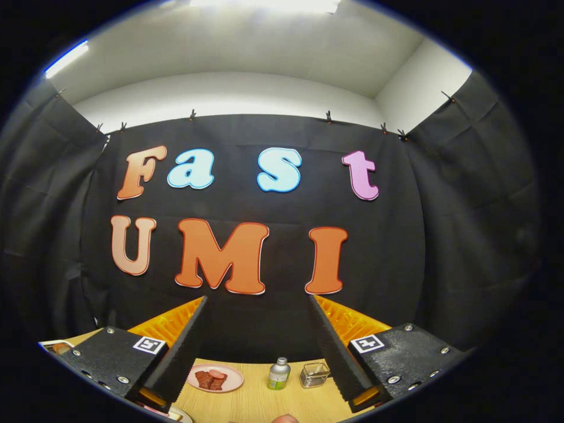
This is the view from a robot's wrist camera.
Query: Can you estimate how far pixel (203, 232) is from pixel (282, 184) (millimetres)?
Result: 361 millimetres
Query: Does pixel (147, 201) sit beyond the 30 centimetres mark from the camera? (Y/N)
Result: Y
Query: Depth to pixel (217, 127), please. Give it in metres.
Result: 0.79 metres
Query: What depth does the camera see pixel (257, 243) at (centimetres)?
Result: 66 centimetres
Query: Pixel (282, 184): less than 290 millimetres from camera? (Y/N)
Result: N
